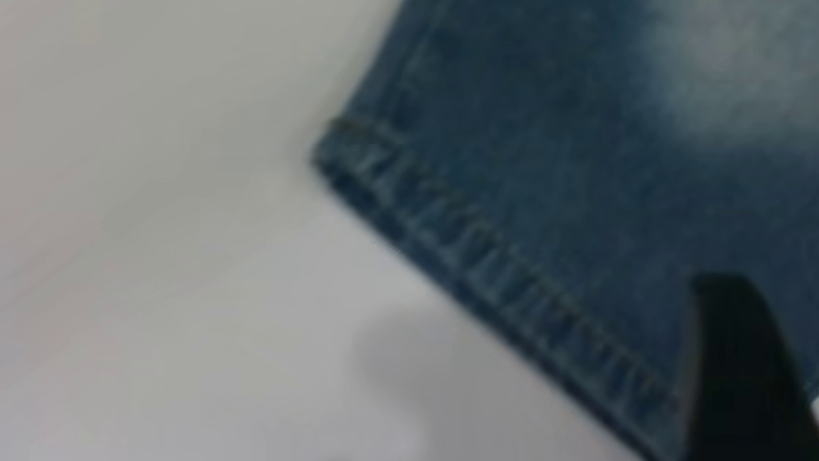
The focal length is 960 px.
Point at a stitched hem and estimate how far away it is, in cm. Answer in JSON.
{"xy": [427, 221], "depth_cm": 33.0}
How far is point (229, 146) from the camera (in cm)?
33.7
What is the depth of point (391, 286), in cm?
33.1
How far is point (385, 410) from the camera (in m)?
0.323
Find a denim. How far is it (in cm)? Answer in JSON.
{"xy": [695, 41], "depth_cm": 33.9}
